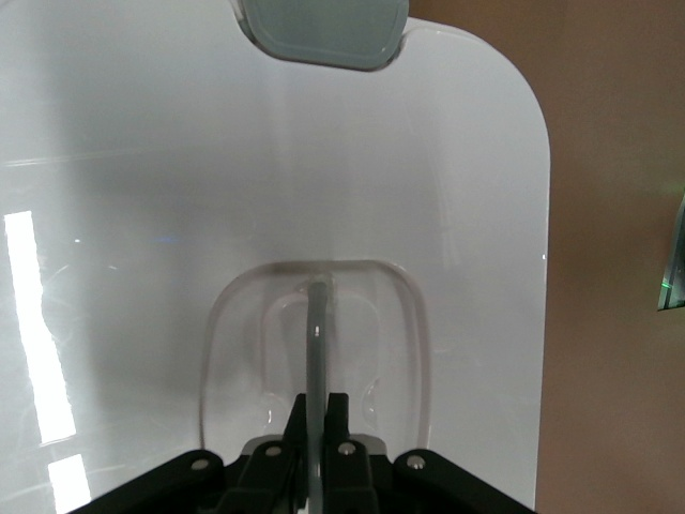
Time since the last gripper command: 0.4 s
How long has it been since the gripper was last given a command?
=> 0.4 s
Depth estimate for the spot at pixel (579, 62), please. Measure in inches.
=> 16 inches
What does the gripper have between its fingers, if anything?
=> It has a thin, upright grey strip between its black fingers.
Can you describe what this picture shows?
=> A black gripper is positioned over a glossy white surface with rounded corners, which has a grey piece at its top edge and a brown surface beside it.
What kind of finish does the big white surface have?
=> Smooth and glossy, with bright reflections
